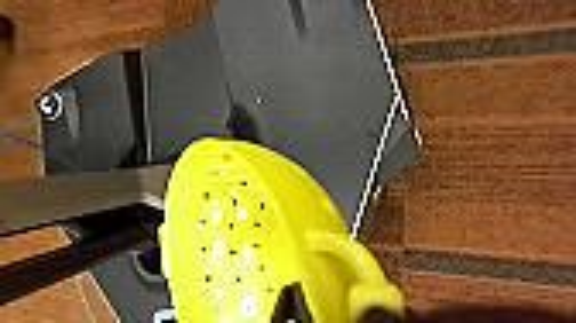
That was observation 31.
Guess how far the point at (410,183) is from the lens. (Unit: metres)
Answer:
0.541 m
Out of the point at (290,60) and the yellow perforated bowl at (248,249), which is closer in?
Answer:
the yellow perforated bowl at (248,249)
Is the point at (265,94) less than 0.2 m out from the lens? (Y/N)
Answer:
N
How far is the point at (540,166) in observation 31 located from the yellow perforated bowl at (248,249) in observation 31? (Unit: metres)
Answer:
0.628 m
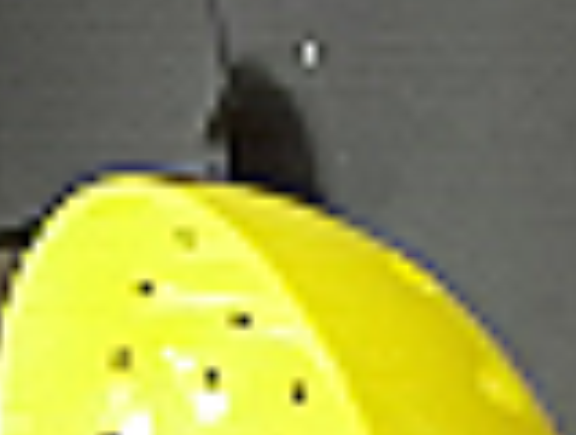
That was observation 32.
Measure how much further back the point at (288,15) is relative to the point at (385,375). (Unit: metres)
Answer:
0.337 m
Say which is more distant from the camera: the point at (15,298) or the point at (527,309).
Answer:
the point at (527,309)
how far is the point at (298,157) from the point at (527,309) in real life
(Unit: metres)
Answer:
0.127 m
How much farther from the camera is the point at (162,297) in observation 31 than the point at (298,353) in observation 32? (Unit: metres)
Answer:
0.320 m
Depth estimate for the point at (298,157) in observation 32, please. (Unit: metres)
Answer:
0.454 m
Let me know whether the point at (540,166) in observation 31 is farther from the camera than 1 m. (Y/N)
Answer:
N
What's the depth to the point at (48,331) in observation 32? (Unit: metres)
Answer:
0.188 m
